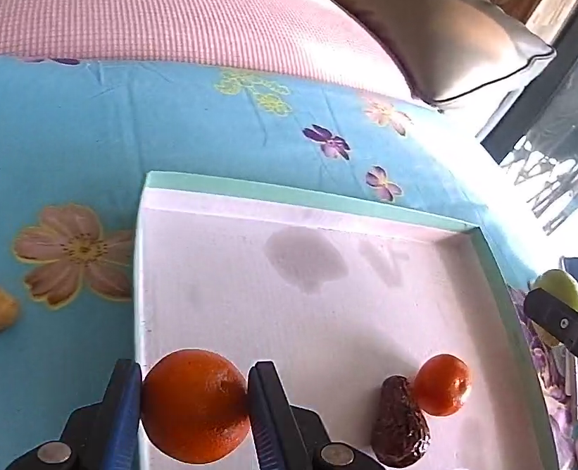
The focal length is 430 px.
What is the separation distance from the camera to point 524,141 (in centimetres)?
127.0

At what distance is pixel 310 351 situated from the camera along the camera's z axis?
250 millimetres

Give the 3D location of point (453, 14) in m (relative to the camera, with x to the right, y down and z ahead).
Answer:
(0.290, -0.358, 0.617)

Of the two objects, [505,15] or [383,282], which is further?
[505,15]

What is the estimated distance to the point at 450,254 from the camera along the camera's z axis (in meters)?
0.375

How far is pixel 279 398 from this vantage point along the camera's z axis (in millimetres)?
99

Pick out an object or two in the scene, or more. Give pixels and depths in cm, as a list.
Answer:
- tray (458, 296): 34.4 cm
- orange (195, 406): 11.0 cm

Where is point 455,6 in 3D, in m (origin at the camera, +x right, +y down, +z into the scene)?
(0.301, -0.377, 0.621)

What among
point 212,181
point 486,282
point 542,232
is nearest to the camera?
point 212,181

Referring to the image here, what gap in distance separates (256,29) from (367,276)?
354 mm

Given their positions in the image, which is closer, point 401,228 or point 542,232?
point 401,228

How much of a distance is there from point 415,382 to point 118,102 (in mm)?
299

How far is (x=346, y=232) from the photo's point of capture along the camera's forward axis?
0.326 metres

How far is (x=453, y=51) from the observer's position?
0.612m

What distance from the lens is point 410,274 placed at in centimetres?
33.2

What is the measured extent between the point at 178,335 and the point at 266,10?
1.579 ft

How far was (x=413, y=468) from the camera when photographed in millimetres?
232

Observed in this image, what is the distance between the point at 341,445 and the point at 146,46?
1.408 feet
